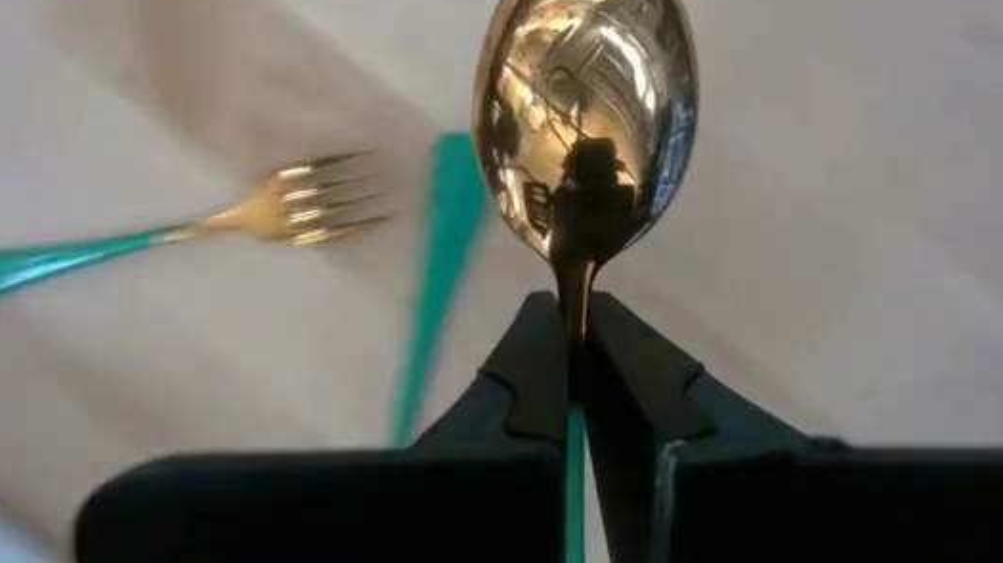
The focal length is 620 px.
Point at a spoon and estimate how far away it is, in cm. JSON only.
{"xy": [587, 92], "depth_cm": 9.2}
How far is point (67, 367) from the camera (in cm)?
20.7
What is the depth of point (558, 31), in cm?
9.4
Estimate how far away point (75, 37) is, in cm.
19.0
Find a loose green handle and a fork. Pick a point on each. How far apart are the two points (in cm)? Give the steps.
Loose green handle: pixel (440, 264), depth ≈ 17.3 cm
Fork: pixel (136, 245), depth ≈ 19.4 cm
Gap in the image plane ≈ 9.8 cm
Depth gap = 19.4 − 17.3 = 2.1 cm
Straight-line distance = √(gap in the image plane² + depth gap²) = √(9.8² + 2.1²) = 10.0 cm
